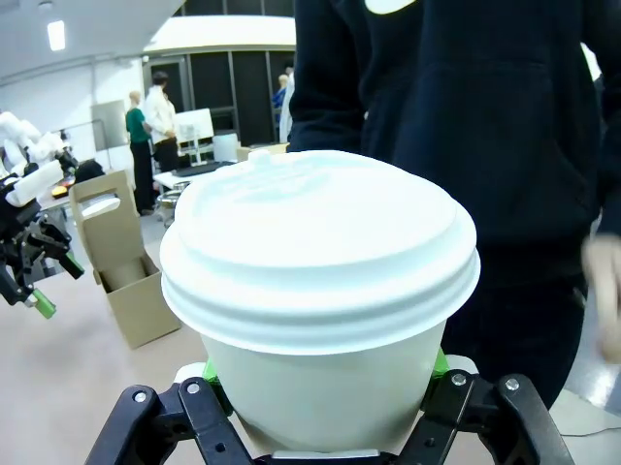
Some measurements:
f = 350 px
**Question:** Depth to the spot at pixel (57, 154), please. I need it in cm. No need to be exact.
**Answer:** 168

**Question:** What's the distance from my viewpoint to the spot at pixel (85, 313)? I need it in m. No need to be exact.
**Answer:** 0.52

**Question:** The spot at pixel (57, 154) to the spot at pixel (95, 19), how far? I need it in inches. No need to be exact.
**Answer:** 112

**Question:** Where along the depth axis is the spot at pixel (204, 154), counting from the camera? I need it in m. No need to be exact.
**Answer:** 5.14

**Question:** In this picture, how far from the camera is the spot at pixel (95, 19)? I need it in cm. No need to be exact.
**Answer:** 311

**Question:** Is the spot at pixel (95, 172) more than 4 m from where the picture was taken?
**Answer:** no

